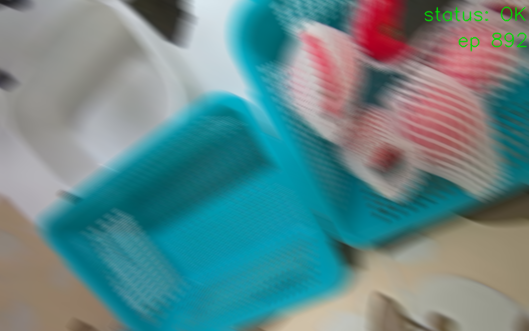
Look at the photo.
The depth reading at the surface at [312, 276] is 30.7cm.
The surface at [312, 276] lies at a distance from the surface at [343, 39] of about 27.1cm.
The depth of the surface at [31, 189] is 48.3cm.
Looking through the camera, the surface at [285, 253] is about 37.4cm away.
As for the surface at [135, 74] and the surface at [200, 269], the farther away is the surface at [200, 269].
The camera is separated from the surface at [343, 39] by 21.1cm.
